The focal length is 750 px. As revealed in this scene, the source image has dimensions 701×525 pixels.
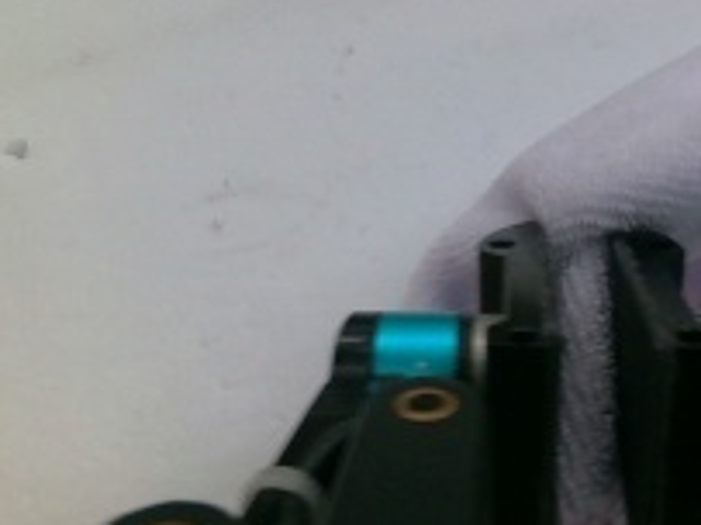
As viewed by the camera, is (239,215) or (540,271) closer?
(540,271)

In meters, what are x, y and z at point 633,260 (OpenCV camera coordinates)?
(0.035, 0.000, 0.089)

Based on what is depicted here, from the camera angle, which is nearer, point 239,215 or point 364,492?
point 364,492

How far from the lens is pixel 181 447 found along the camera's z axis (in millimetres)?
147

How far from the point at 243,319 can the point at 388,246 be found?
3.4 centimetres

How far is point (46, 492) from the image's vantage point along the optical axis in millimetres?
146

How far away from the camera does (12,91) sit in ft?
0.697

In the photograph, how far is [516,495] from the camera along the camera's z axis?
0.081 m

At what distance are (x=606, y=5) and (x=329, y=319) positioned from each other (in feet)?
0.401

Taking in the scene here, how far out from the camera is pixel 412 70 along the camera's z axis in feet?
0.647

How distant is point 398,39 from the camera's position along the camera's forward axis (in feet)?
0.671

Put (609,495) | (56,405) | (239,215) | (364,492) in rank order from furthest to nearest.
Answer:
(239,215), (56,405), (609,495), (364,492)

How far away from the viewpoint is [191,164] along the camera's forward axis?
18.8 centimetres

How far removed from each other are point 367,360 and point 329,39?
0.472 ft

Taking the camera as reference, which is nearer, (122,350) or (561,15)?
(122,350)

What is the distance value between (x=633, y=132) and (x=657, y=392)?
4.9cm

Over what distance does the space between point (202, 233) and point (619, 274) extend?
0.109m

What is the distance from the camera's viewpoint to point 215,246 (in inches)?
6.81

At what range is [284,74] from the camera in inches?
7.97

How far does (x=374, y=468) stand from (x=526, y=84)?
0.146 m

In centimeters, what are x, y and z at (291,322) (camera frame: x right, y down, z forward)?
(-1.1, 1.2, 15.9)

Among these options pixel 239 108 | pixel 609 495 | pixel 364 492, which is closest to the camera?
pixel 364 492

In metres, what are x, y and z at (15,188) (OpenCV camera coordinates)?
(-0.076, -0.017, 0.192)
